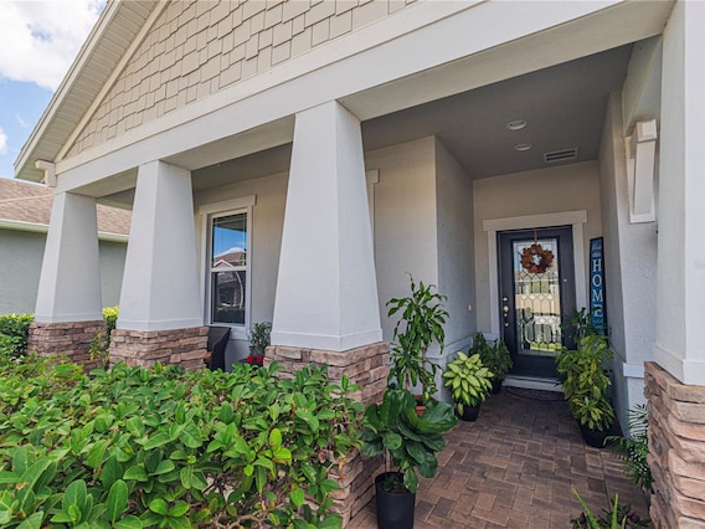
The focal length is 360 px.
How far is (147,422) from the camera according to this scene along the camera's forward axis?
1419 mm

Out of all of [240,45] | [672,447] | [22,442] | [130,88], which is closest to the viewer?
[22,442]

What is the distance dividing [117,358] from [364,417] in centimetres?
317

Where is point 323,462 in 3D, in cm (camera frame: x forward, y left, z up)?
(194, 16, -106)

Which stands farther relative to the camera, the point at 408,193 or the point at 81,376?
the point at 408,193

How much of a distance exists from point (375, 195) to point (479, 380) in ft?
8.47

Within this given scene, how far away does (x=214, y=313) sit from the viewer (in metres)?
6.78

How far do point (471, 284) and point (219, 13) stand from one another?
4827 mm

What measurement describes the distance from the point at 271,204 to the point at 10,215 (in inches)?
238

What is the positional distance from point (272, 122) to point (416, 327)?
2.37 meters

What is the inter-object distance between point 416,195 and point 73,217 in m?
4.84

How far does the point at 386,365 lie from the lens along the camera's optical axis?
3.12 metres

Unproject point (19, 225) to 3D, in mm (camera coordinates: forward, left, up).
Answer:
(7299, 6921, 805)

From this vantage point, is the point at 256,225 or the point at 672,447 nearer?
the point at 672,447

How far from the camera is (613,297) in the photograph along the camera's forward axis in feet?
13.8

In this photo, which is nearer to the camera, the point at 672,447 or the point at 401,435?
the point at 672,447

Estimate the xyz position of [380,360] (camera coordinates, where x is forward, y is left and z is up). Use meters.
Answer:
(3.03, -0.23, -0.80)

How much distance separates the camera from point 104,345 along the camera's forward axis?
5177mm

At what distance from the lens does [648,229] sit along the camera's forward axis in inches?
132

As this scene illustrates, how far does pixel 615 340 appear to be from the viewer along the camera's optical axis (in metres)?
4.18

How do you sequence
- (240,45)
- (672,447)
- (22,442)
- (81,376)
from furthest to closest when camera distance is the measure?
(240,45) > (81,376) > (672,447) > (22,442)

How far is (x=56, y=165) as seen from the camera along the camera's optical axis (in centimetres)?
520

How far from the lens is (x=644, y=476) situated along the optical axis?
235cm
